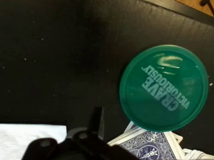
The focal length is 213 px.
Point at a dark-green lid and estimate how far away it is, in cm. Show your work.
Location: (164, 88)
Edge pixels: (119, 88), (208, 88)
Apparent size = 208 − 119 = 89 px
Actual size ≈ 8.8 cm
Distance = focal length × actual size / apparent size = 213 × 8.8 / 89 = 21.1 cm
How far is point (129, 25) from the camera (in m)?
0.191
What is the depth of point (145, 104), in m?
0.209
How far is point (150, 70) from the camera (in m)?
0.199
